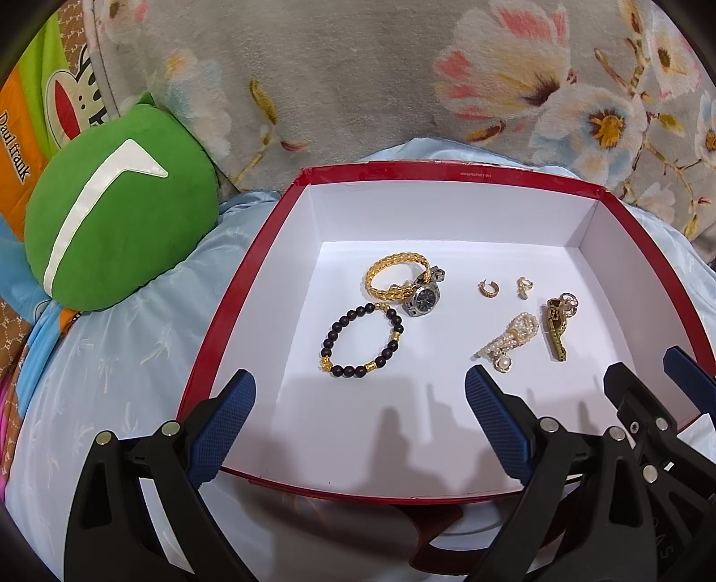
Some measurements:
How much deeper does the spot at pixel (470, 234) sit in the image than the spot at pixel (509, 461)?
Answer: 213 mm.
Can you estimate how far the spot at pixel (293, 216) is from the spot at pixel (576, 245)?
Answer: 322 mm.
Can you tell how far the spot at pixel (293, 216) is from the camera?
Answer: 223 mm.
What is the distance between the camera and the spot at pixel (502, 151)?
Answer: 304 mm.
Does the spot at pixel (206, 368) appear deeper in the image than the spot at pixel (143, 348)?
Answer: No.
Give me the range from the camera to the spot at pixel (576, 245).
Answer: 255 mm.
